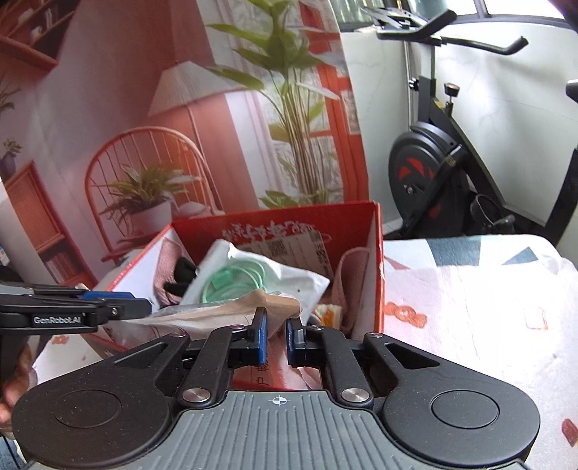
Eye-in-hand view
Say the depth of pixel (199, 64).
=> 23.4 inches
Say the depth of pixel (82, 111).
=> 22.2 inches
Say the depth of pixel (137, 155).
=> 26.9 inches
